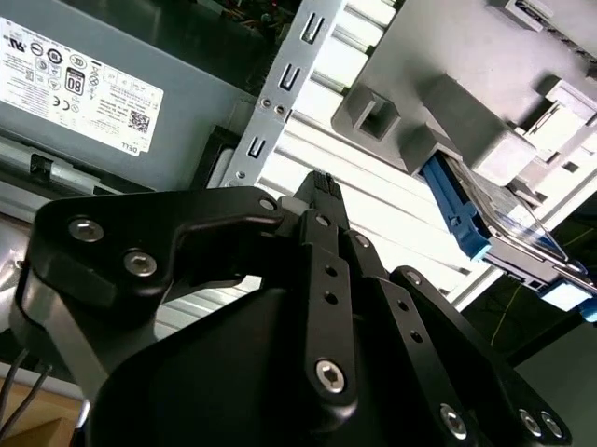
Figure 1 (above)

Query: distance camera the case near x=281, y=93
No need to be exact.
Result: 17 centimeters
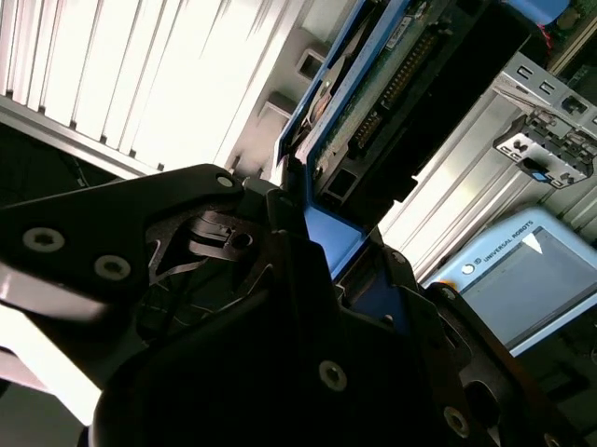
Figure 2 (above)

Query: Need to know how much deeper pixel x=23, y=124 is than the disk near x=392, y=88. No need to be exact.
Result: 35 centimeters
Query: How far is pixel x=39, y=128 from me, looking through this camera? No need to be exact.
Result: 47 centimeters
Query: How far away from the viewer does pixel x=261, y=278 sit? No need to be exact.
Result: 10 centimeters
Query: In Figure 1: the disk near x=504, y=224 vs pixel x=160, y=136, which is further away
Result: the disk near x=504, y=224
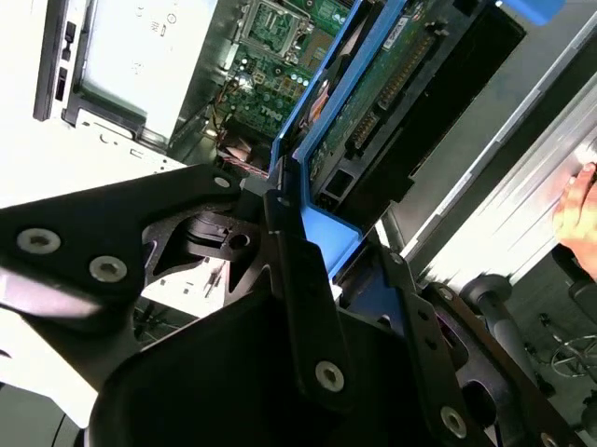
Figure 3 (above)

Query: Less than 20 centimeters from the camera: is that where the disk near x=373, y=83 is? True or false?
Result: true
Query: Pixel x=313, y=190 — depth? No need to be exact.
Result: 14 centimeters
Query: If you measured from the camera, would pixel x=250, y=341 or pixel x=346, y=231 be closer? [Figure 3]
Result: pixel x=250, y=341
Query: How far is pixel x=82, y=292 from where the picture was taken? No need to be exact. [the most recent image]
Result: 6 centimeters
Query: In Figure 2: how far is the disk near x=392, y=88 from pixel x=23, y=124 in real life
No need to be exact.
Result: 52 centimeters
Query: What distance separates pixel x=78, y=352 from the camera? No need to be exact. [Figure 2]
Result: 6 centimeters
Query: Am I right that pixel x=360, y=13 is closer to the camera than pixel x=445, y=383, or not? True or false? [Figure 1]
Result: false
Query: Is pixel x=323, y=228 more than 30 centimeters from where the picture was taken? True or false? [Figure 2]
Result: false
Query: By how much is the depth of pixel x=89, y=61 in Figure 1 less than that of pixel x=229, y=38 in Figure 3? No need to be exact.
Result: 20 centimeters
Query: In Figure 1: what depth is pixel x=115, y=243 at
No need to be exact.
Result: 7 centimeters
